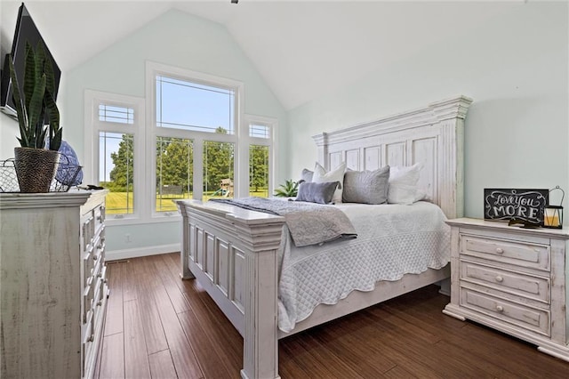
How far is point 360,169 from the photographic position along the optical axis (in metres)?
3.55

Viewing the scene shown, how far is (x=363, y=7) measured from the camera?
3.01 meters

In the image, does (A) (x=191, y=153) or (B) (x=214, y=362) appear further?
(A) (x=191, y=153)

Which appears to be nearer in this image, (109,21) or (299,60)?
(109,21)

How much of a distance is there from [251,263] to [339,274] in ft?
2.22

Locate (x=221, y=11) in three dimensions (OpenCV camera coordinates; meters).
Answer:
(-0.95, -2.71, 4.09)

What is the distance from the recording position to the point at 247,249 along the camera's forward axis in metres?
1.38

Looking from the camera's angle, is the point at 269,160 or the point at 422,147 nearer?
the point at 422,147

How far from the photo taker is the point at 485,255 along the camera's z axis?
1.99 m

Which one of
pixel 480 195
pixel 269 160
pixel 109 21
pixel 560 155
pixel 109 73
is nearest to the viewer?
pixel 560 155

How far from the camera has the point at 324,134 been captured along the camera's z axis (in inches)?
160

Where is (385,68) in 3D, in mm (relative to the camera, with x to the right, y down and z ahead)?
(1280, -1528, 3410)

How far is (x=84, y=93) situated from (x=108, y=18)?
3.63ft

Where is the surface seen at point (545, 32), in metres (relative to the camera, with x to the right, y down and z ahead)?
(2.06, -1.24, 2.12)

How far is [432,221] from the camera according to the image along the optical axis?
2.40 metres

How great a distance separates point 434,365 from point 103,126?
14.5 ft

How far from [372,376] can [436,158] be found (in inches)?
84.1

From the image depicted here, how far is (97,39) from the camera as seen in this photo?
319 cm

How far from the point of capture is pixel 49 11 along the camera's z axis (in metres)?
2.16

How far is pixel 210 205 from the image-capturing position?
2188mm

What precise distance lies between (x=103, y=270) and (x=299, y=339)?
171cm

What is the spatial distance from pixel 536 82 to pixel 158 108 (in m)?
4.43

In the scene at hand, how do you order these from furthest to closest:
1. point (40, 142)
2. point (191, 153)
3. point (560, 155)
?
1. point (191, 153)
2. point (560, 155)
3. point (40, 142)
